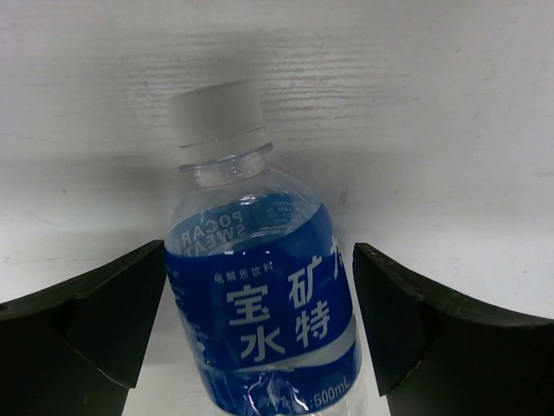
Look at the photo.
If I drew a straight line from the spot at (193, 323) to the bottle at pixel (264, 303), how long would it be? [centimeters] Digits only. 2.6
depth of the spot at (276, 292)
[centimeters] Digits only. 10.0
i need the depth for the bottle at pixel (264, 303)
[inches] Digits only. 4.0
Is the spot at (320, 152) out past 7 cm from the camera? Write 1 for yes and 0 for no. 1
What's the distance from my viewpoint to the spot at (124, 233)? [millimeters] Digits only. 153
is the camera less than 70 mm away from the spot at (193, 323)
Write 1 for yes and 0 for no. 0
